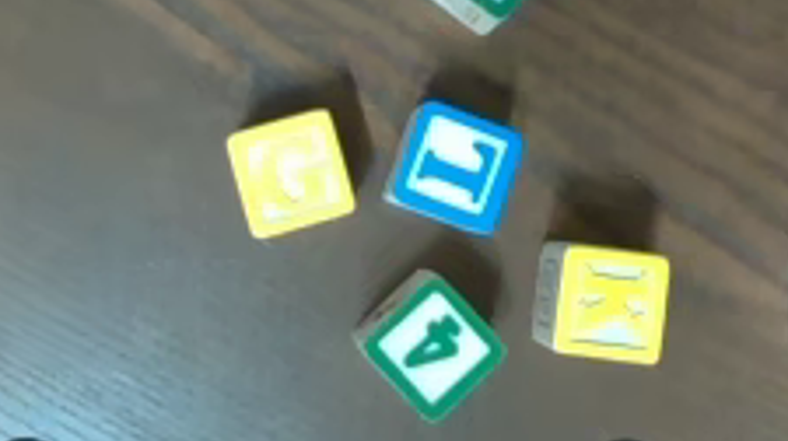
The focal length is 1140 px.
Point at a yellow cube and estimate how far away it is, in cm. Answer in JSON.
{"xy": [292, 180], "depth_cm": 31.9}
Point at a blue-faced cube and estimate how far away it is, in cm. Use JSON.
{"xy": [457, 169], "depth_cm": 31.9}
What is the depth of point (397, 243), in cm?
34.7
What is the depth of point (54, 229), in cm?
34.5
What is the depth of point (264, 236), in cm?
31.7
